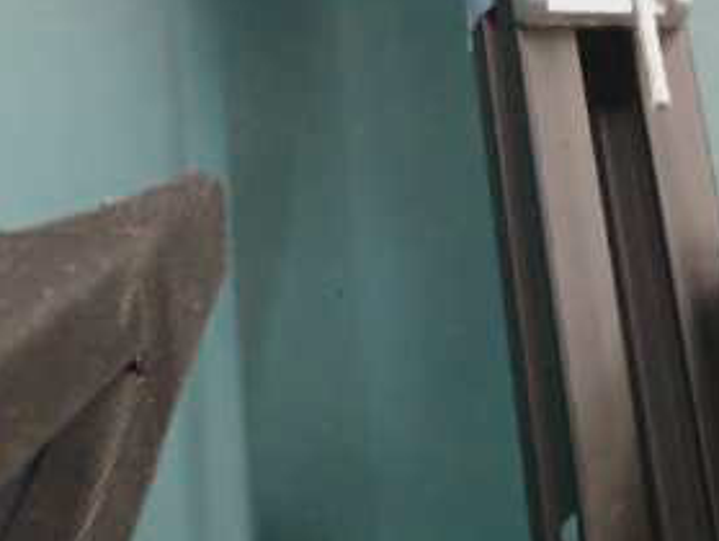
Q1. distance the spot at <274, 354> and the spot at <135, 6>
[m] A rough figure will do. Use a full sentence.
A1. The distance separating the spot at <274, 354> and the spot at <135, 6> is roughly 0.05 m.

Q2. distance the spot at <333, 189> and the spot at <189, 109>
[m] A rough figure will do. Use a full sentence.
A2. The distance separating the spot at <333, 189> and the spot at <189, 109> is roughly 0.02 m.

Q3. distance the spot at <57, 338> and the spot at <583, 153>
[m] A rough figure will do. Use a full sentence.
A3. The distance separating the spot at <57, 338> and the spot at <583, 153> is roughly 0.06 m.

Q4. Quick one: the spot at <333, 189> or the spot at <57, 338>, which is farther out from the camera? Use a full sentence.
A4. Between the spot at <57, 338> and the spot at <333, 189>, the one lying at greater depth is the spot at <333, 189>.

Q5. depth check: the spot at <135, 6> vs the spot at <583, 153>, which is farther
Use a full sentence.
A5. Measured from the camera, the farther of the spot at <135, 6> and the spot at <583, 153> is the spot at <135, 6>.

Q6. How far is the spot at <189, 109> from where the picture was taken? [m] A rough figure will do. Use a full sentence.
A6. The distance between the lens and the spot at <189, 109> is 0.20 m.

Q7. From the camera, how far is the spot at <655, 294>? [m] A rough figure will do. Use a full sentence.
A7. Seen from the camera, the spot at <655, 294> lies at a depth of 0.16 m.

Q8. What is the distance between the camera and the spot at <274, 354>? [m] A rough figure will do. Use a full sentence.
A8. Relative to the camera, the spot at <274, 354> sits at a depth of 0.19 m.

